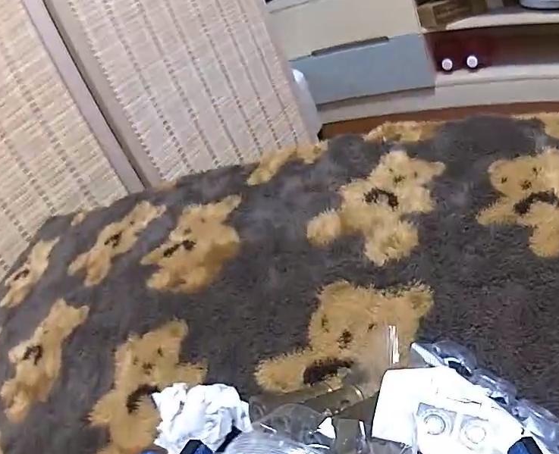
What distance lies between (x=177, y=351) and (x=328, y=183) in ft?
0.635

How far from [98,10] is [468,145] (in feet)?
2.045

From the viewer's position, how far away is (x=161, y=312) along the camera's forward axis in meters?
0.350

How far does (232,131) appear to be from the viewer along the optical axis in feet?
3.101

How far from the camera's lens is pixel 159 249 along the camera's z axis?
43.7cm

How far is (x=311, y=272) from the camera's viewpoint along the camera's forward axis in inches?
12.42

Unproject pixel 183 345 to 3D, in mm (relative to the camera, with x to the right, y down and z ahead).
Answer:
(-66, 78, 307)

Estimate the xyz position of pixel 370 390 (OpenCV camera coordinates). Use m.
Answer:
(0.045, 0.081, 0.220)

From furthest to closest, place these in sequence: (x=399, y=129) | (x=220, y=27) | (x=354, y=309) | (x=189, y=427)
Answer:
(x=220, y=27), (x=399, y=129), (x=354, y=309), (x=189, y=427)

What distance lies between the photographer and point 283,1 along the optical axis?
1401mm

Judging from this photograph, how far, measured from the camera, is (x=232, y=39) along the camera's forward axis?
0.928m

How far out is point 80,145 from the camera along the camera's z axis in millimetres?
706

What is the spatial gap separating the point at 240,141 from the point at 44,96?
1.405ft

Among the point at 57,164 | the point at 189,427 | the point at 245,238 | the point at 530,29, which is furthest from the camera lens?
the point at 530,29

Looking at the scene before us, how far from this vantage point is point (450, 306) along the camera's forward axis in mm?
243

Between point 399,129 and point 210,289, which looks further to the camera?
point 399,129

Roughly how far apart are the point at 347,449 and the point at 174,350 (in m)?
0.190

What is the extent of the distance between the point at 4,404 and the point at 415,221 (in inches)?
15.14

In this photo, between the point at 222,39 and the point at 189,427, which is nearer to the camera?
the point at 189,427

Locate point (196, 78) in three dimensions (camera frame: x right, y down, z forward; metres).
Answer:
(-0.164, -0.288, 0.859)

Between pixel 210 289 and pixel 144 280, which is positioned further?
pixel 144 280

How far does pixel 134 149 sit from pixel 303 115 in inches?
19.75

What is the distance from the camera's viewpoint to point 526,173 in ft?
1.031
